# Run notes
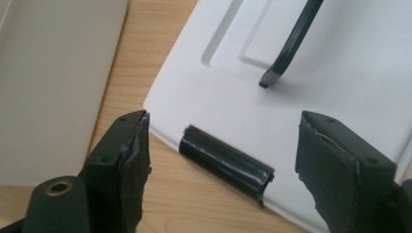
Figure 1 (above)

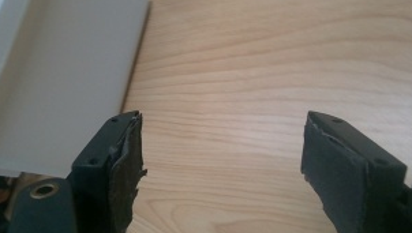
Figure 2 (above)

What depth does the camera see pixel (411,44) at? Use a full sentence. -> Pixel (411,44) lies at roughly 150 mm from the camera.
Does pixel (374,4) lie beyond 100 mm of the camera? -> Yes.
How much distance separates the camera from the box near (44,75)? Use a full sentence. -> Seen from the camera, the box near (44,75) lies at a depth of 245 mm.
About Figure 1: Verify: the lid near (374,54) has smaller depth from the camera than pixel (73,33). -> Yes.
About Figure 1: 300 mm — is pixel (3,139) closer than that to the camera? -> Yes.
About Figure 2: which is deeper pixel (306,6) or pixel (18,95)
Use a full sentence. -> Looking at pixel (306,6) and pixel (18,95), the one further back is pixel (18,95).
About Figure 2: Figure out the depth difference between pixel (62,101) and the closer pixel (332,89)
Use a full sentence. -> Along the depth axis, pixel (62,101) lies beyond pixel (332,89) by 88 mm.
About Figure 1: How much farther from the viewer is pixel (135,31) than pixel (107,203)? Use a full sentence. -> Behind pixel (107,203), at a greater camera distance, sits pixel (135,31), by 238 mm.
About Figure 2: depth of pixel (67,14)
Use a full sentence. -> The range from the camera to pixel (67,14) is 260 mm.
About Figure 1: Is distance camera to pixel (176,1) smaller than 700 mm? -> Yes.
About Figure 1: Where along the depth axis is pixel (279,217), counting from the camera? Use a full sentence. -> Looking through the camera, pixel (279,217) is about 197 mm away.
